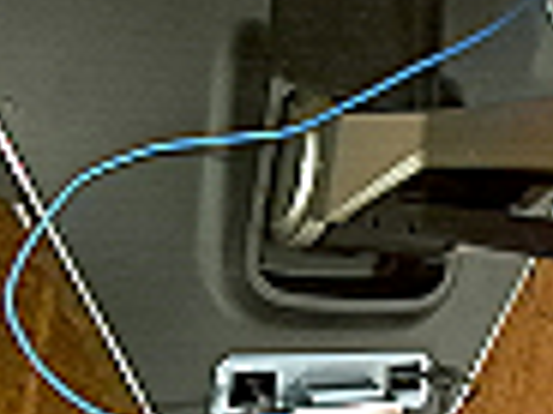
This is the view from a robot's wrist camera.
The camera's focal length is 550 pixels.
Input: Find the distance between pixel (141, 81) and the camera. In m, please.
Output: 0.421 m
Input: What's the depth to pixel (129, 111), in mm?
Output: 417 mm
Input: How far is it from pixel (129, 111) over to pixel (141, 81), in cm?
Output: 2.5 cm
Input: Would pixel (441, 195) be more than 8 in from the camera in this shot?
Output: yes
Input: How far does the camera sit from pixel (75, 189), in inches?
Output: 15.8 in
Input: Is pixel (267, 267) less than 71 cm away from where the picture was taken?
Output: yes
